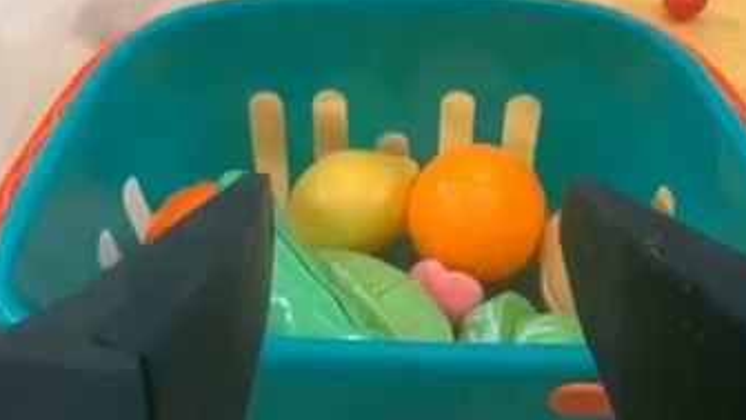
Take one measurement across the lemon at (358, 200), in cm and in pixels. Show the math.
Real size ≈ 4.3 cm
Endpoints: (295, 191), (405, 207)
Size in pixels = √((405 − 295)² + (207 − 191)²) = 111 px
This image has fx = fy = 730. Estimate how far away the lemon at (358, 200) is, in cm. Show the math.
Distance = focal length × real size / size in pixels = 730 × 4.3 / 111 = 28.3 cm
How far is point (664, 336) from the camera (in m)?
0.079
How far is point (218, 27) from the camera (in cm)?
27.7
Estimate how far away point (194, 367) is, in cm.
7.5
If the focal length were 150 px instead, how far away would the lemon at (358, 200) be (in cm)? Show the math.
Distance = focal length × real size / size in pixels = 150 × 4.3 / 111 = 5.8 cm
